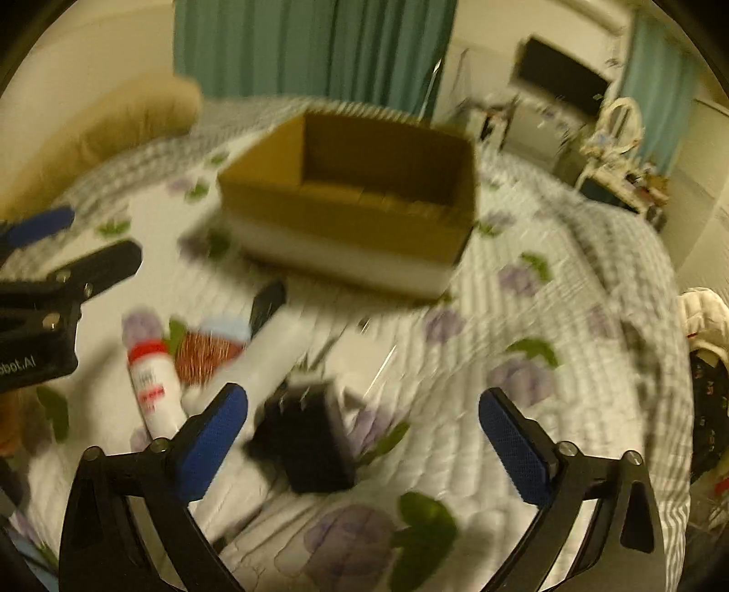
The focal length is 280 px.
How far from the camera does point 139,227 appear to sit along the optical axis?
0.212 m

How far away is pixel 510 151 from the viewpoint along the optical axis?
4.999 feet

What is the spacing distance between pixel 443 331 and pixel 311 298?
0.423ft

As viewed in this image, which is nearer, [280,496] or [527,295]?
[280,496]

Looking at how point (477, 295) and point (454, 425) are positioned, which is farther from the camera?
point (477, 295)

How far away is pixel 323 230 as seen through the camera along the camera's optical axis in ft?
0.693

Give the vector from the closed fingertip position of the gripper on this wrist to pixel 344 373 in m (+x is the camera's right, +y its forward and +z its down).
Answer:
(-0.016, 0.079, 0.015)

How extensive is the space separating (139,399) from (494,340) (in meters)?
0.274

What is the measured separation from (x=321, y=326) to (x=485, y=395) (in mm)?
176

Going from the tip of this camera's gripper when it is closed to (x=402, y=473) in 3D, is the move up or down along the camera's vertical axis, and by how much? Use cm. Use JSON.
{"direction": "down", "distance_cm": 5.0}

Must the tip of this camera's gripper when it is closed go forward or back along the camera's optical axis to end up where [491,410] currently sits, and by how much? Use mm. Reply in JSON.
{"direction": "back", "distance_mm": 36}

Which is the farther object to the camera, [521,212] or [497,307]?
[521,212]

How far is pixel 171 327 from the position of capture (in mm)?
204

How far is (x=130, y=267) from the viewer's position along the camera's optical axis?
0.311ft

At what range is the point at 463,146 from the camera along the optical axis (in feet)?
0.934

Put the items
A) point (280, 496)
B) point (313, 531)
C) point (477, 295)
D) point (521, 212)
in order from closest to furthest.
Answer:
point (313, 531) < point (280, 496) < point (477, 295) < point (521, 212)

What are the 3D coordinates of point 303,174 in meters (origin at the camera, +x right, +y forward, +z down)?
(-0.086, 0.359, -0.184)

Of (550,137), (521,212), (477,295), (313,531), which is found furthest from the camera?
(550,137)

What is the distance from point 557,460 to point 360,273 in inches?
8.16

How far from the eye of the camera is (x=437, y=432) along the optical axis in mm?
149

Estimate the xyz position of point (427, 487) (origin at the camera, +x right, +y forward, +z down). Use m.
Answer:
(0.030, 0.111, 0.086)

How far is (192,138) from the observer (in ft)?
0.998

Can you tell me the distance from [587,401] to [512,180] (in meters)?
0.464

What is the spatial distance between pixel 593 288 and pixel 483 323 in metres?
0.121

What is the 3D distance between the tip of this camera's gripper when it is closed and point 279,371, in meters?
0.070

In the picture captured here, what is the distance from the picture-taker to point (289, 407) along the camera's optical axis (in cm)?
13.9

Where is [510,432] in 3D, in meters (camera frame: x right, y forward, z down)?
(0.048, 0.077, 0.042)
